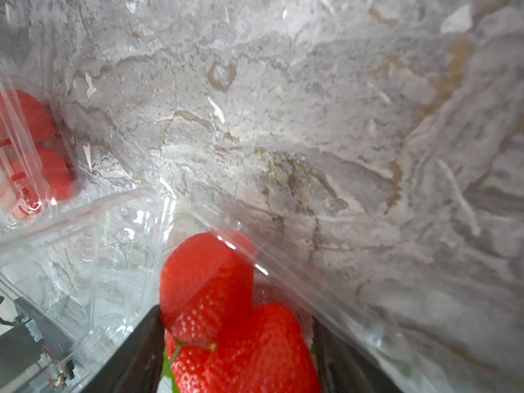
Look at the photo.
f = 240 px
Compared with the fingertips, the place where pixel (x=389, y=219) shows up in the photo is higher.
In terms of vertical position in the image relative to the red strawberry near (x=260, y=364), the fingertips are further up.
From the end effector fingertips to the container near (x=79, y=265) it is 22.1 cm.
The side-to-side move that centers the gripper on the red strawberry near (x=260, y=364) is 0.6 cm right.
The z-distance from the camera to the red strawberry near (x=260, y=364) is 7.9 cm.
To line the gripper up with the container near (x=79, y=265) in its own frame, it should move 16.4 cm left and 9.1 cm down.
